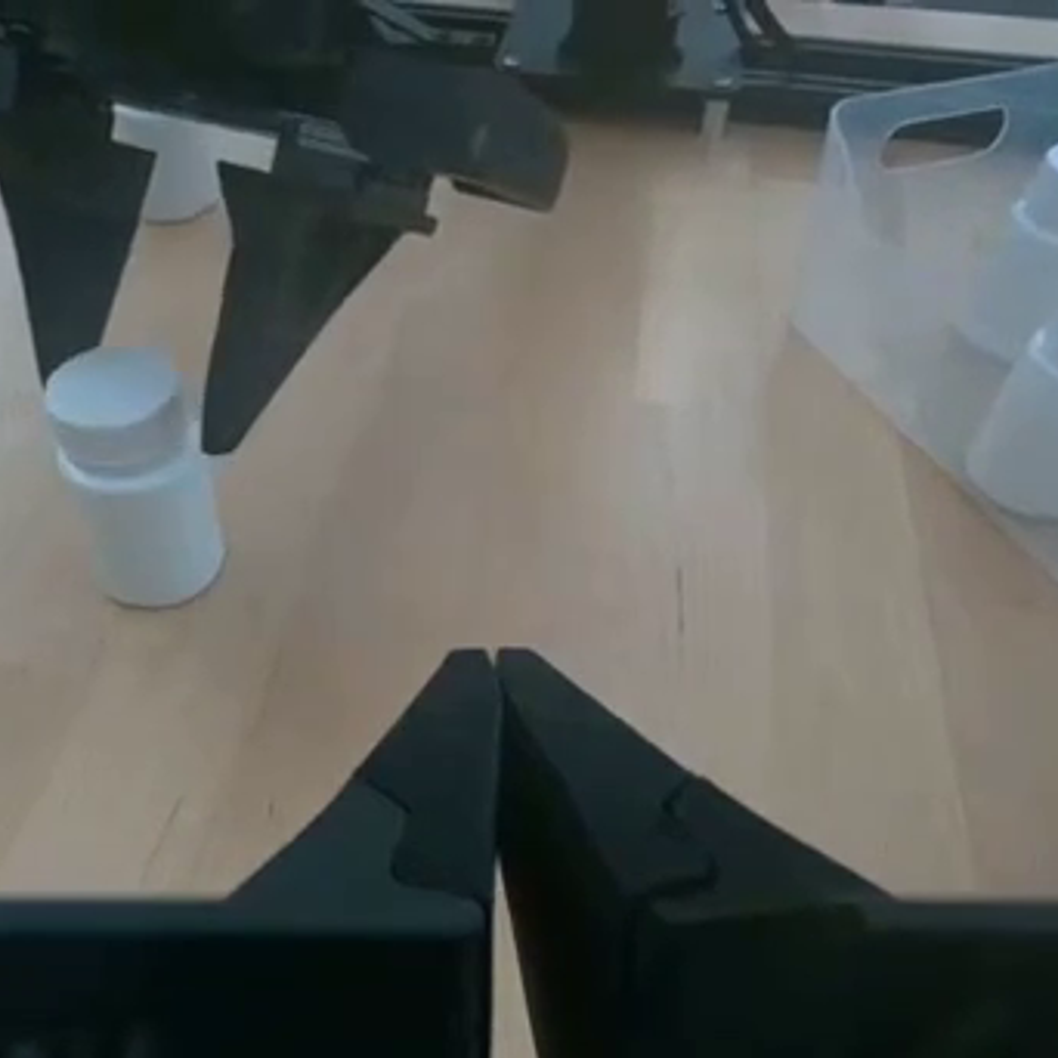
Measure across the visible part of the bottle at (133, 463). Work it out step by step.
Real size ≈ 7.6 cm
Edge pixels: (97, 352), (178, 602)
Size in the image = √((178 - 97)² + (602 - 352)²) = 263 px
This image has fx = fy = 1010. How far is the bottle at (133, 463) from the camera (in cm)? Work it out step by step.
Depth = focal length × real size / size in the image = 1010 × 7.6 / 263 = 29.2 cm
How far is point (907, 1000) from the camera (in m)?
0.036
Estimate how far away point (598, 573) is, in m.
0.313
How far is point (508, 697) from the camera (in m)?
0.094
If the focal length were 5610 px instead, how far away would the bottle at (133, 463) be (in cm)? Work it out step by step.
Depth = focal length × real size / size in the image = 5610 × 7.6 / 263 = 162.1 cm
